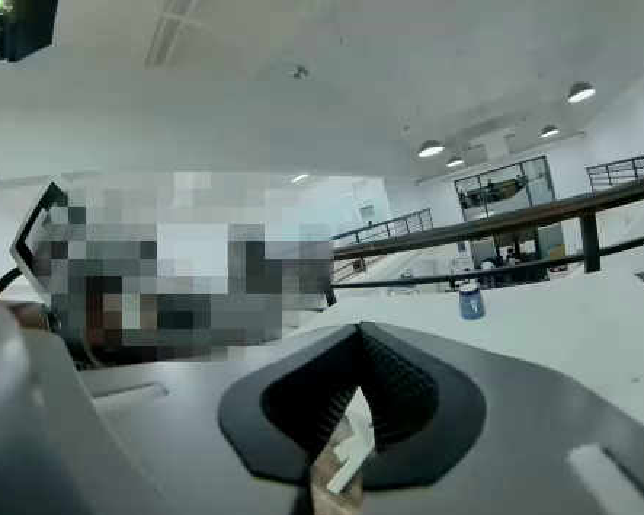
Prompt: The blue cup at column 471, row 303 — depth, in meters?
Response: 0.59 m from the camera.

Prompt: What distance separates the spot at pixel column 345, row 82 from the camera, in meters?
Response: It's about 2.87 m away.

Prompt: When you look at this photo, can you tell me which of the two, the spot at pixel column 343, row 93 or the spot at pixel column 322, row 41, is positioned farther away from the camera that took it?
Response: My answer is the spot at pixel column 343, row 93.

